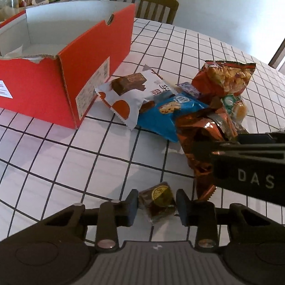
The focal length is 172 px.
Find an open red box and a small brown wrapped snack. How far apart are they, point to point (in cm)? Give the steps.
Open red box: pixel (51, 91), depth ~ 13.6 cm
Small brown wrapped snack: pixel (159, 203), depth ~ 13.6 cm
Difference across the image ~ 14.4 cm
Depth difference = 13.6 - 13.6 = 0.0 cm
Total distance = sqrt(difference across the image**2 + depth difference**2) = sqrt(14.4**2 + 0.0**2) = 14.4 cm
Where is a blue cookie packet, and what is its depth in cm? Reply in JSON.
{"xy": [170, 114], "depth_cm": 18.4}
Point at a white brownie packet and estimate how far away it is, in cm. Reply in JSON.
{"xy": [131, 91], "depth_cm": 19.7}
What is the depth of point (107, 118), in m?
0.210
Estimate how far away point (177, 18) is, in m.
0.837
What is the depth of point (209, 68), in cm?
19.2
